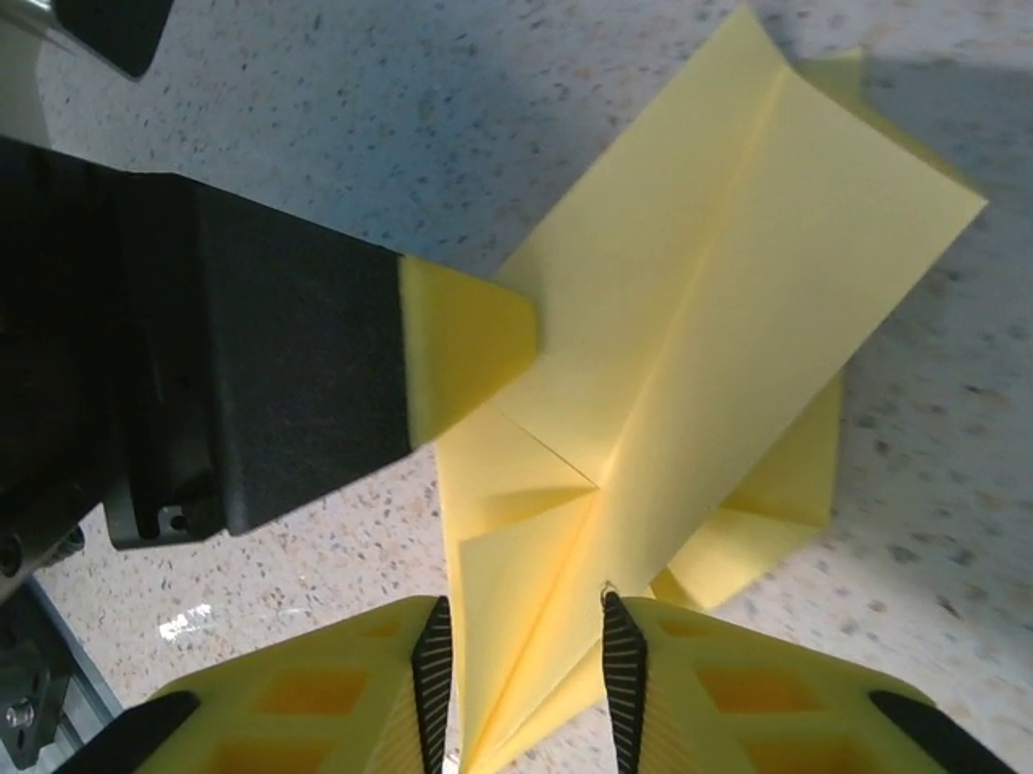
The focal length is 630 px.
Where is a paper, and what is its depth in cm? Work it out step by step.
Pixel: (715, 266)
Edges: (501, 273), (796, 545)
Size in the image = √((796 − 501)² + (545 − 273)²) = 401 px
Actual size ≈ 8.8 cm
Depth = focal length × actual size ÷ size in the image = 630 × 8.8 ÷ 401 = 13.8 cm
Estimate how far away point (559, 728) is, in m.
0.163
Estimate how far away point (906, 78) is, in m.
0.123
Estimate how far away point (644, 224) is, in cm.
13.5
